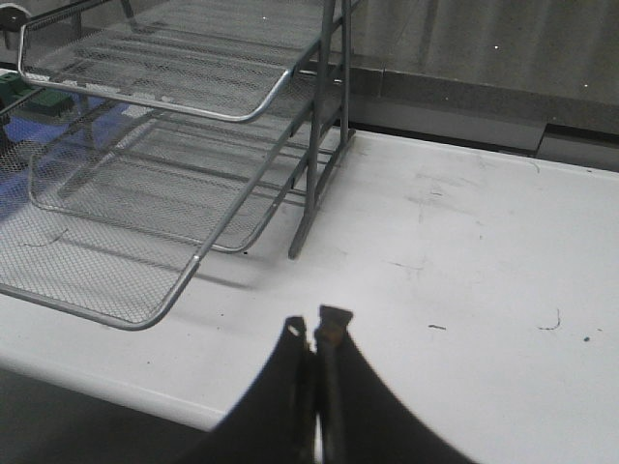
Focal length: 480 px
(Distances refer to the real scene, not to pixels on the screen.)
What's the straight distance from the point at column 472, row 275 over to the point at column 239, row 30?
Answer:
37.7 centimeters.
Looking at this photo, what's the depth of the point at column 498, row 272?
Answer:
48.3 centimeters.
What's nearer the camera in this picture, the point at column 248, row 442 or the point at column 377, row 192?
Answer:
The point at column 248, row 442.
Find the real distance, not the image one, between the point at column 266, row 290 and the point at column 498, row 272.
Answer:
23.4 centimeters.
